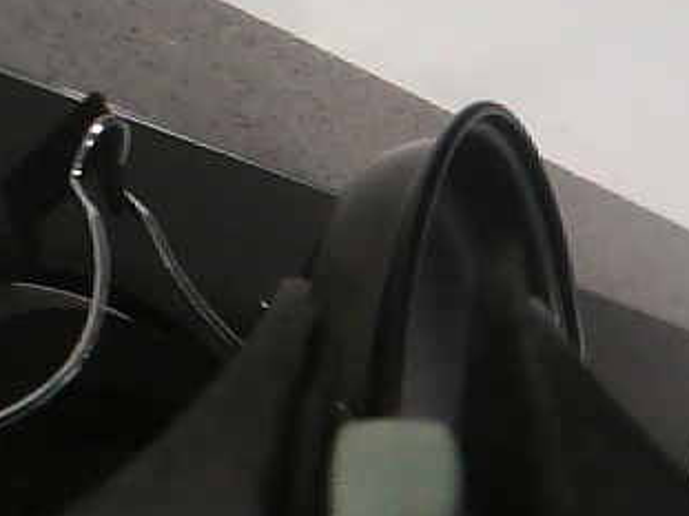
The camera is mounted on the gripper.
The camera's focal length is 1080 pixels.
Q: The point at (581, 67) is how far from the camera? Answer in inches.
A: 23.6 inches
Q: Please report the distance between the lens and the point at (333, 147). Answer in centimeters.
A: 52.1 centimeters
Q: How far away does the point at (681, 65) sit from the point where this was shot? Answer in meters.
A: 0.611 meters
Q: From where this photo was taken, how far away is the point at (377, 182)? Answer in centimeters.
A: 17.6 centimeters
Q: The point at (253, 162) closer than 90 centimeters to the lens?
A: yes
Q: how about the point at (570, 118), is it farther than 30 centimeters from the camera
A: yes
